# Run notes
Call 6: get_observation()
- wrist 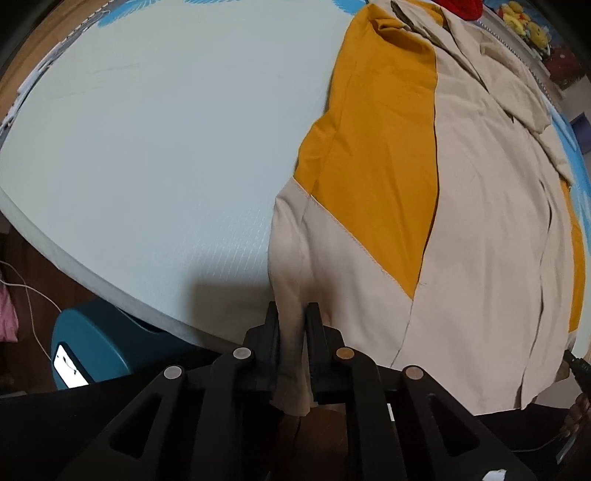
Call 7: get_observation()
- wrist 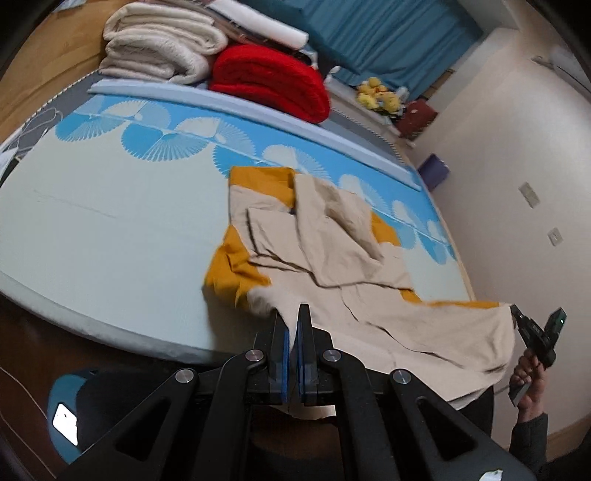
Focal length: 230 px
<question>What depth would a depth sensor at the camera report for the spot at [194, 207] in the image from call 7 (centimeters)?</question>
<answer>45.7</answer>
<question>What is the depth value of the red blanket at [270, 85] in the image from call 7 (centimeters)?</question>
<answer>77.5</answer>
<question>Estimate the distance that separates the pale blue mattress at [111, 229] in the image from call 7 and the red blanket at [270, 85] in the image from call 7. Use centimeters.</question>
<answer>82.8</answer>
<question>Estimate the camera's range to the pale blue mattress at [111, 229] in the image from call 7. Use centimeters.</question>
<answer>33.3</answer>
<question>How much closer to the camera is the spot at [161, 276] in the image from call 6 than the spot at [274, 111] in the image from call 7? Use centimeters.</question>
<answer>71.3</answer>
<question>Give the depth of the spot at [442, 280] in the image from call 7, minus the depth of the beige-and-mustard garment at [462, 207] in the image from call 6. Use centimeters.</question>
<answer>68.0</answer>
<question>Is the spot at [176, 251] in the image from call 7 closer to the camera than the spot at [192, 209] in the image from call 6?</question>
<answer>No.</answer>
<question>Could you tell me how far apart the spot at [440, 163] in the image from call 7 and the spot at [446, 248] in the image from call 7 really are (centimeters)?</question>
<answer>77.1</answer>
